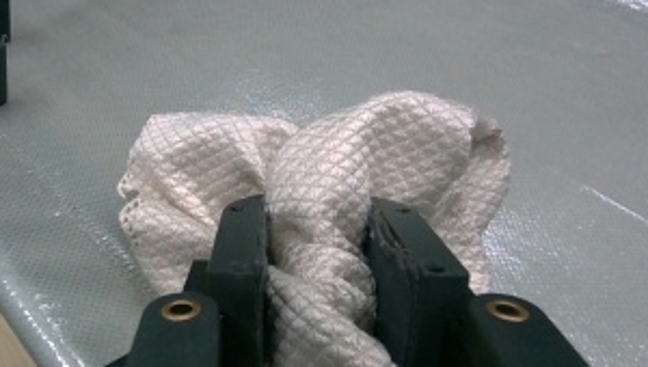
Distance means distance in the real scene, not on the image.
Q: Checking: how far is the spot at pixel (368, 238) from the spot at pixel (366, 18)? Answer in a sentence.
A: A string stretched from the spot at pixel (368, 238) to the spot at pixel (366, 18) would measure 207mm.
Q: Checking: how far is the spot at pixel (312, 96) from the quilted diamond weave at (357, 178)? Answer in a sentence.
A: A string stretched from the spot at pixel (312, 96) to the quilted diamond weave at (357, 178) would measure 138mm.
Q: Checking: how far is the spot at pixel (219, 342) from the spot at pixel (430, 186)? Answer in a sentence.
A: A string stretched from the spot at pixel (219, 342) to the spot at pixel (430, 186) would measure 57mm.
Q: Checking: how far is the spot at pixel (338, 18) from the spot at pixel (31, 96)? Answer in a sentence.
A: A string stretched from the spot at pixel (338, 18) to the spot at pixel (31, 96) would measure 162mm.
